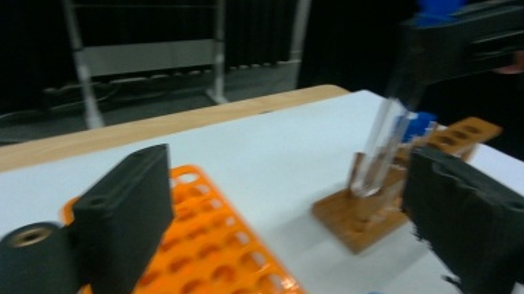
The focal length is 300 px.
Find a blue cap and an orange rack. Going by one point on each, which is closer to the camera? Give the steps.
Blue cap: at (446, 2), depth ≈ 12.9 cm
Orange rack: at (215, 277), depth ≈ 21.2 cm
Comparison: 12.9 < 21.2
Closer: blue cap
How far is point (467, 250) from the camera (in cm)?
7.0
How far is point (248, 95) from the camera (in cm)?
216.2
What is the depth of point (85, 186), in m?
0.340
